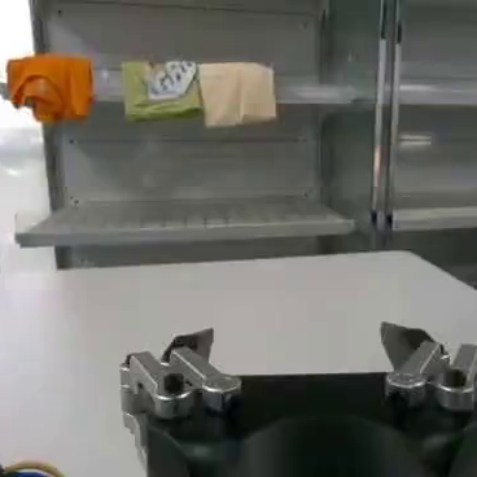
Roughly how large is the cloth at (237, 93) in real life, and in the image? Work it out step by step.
Actual size ~ 18.4 cm
Endpoints: (202, 96), (273, 90)
Size in pixels = sqrt((273 - 202)**2 + (96 - 90)**2) = 71 px
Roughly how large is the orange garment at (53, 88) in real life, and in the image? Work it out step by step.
Actual size ~ 18.9 cm
Endpoints: (9, 88), (92, 88)
Size in pixels = 92 - 9 = 83 px
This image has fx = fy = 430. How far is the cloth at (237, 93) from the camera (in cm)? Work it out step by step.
Distance = focal length * actual size / size in pixels = 430 * 18.4 / 71 = 111.4 cm
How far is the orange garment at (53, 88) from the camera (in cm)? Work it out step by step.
Distance = focal length * actual size / size in pixels = 430 * 18.9 / 83 = 97.9 cm
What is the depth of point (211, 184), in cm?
152.2
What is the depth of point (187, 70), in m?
1.08
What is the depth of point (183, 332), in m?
0.43
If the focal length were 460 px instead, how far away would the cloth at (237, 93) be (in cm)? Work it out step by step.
Distance = focal length * actual size / size in pixels = 460 * 18.4 / 71 = 119.2 cm
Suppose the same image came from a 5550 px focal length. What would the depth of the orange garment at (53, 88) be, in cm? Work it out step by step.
Distance = focal length * actual size / size in pixels = 5550 * 18.9 / 83 = 1263.8 cm
